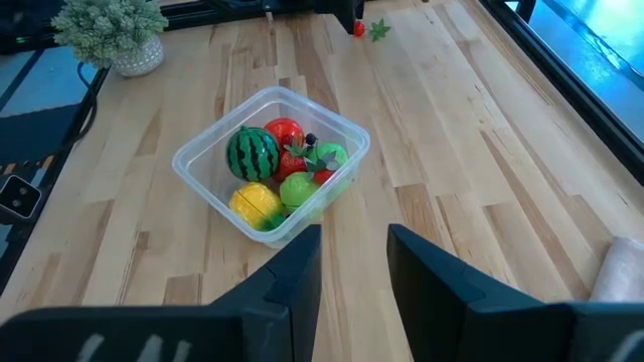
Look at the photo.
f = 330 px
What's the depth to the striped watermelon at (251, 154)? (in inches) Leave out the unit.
14.5
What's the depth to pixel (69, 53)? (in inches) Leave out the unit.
26.8
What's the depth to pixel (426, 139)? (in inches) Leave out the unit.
17.7
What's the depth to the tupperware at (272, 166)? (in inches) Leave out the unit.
14.9
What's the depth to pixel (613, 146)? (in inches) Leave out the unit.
16.3
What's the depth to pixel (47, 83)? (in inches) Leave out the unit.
24.4
